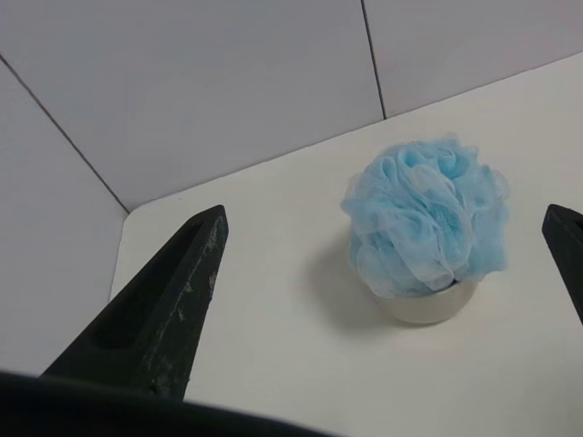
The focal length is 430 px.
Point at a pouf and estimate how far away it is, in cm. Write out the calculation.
Location: (426, 215)
Opposite edges: (352, 231), (506, 203)
Size in pixels = sqrt((506 - 352)^2 + (231 - 203)^2) = 157 px
Physical size ≈ 11.8 cm
Distance from the camera = focal length * physical size / size in pixels = 430 * 11.8 / 157 = 32.3 cm
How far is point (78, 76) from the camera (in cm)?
49.8
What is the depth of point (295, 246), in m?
0.498
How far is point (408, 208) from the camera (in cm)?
30.9
